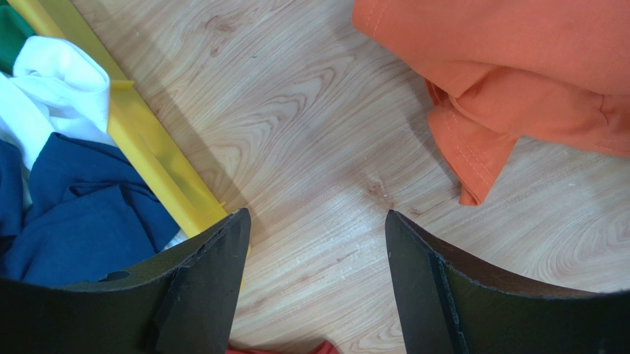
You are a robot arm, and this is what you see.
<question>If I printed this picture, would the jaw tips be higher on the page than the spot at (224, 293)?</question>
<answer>Yes.</answer>
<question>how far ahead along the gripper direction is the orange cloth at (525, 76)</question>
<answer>0.087 m.</answer>
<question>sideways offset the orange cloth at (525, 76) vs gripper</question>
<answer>My estimate is 0.122 m right.</answer>
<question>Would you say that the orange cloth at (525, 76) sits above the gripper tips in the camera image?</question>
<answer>Yes.</answer>
